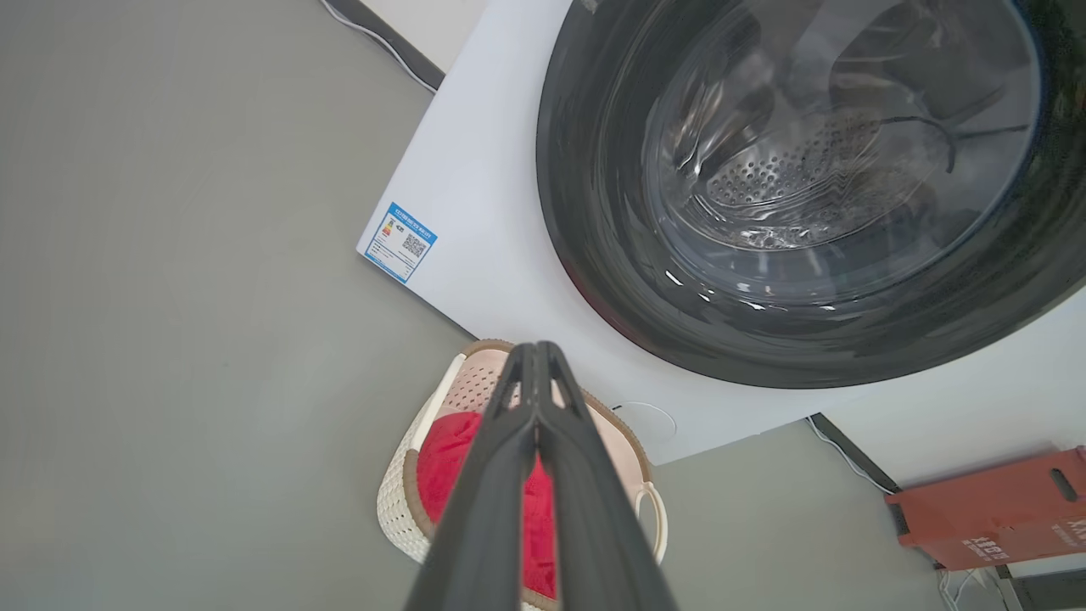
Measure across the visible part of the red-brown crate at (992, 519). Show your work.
True size ≈ 33.7 cm
Edges: (985, 469), (999, 565)
Apparent size = sqrt((999 - 985)^2 + (565 - 469)^2) = 97 px
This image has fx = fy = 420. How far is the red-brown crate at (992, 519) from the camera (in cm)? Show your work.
Distance from the camera = focal length * true size / apparent size = 420 * 33.7 / 97 = 145.9 cm
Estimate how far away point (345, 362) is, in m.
0.548
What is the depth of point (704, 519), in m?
0.863
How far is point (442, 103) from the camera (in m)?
0.436
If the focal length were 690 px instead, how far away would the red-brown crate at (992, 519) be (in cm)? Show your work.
Distance from the camera = focal length * true size / apparent size = 690 * 33.7 / 97 = 239.7 cm
